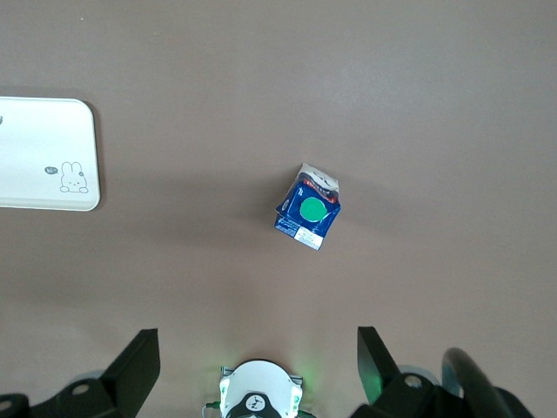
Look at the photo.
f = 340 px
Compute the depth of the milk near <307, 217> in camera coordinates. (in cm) I'd estimate 45.9 cm.
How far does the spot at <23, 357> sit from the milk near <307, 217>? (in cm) Around 81.4 cm, point to point.
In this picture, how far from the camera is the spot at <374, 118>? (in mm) The depth is 617 mm.
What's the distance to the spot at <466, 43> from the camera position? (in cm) The spot at <466, 43> sits about 57.6 cm away.
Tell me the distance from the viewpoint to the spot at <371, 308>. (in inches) It's 27.9 in away.
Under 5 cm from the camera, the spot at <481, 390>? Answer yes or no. no
